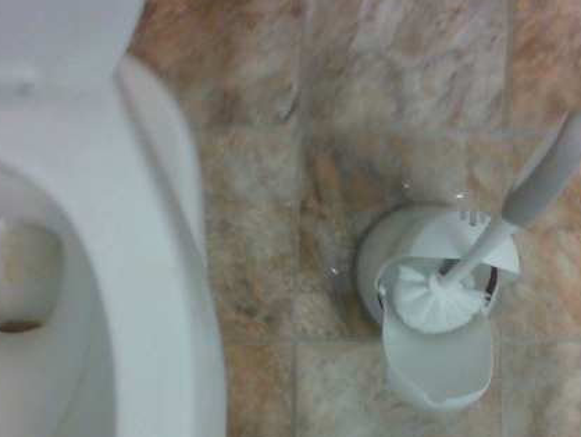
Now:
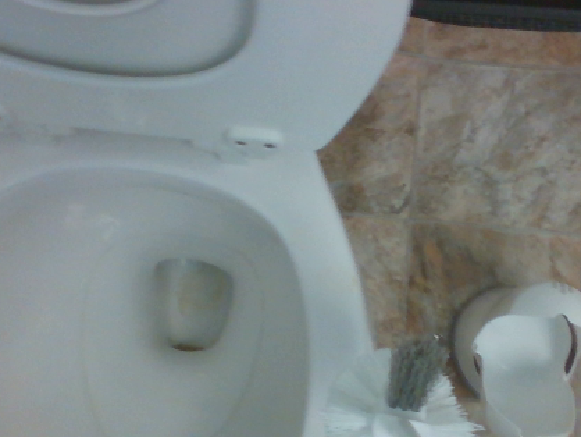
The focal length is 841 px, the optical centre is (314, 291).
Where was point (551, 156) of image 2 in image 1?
[467, 33]
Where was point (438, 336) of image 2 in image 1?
[337, 270]
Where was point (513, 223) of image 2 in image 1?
[423, 124]
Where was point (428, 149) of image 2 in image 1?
[315, 35]
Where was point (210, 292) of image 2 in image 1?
[42, 250]
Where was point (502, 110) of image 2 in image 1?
out of view
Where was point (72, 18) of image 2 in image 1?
out of view
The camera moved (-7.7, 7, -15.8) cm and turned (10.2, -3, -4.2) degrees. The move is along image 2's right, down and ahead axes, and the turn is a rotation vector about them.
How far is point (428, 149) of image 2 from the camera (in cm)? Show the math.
Same point in image 1: (315, 35)
Lens distortion: small
Without the rotation = (315, 35) rotated by (-10.2, 3, 4.2) degrees = (371, 194)
Shift in x = 371 - 428 = -57 px
Pixels from centre = 371 - 314 = 57 px
Depth = (focal length · move right - pixels from centre · move ahead) / shift = (841 · (-7.7) - 57 · (-15.8)) / (-57) = (-6475.7 - (-900.6)) / (-57) = -5575.1 / (-57) = 97.8 cm
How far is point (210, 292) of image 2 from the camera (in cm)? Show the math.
Same point in image 1: (42, 250)
Lens distortion: small
Without the rotation = (42, 250) rotated by (-10.2, 3, 4.2) degrees = (87, 382)
Shift in x = 87 - 210 = -123 px
Pixels from centre = 87 - 314 = -227 px
Depth = (focal length · move right - pixels from centre · move ahead) / shift = (841 · (-7.7) - (-227) · (-15.8)) / (-123) = (-6475.7 - 3586.6) / (-123) = -10062.3 / (-123) = 81.8 cm
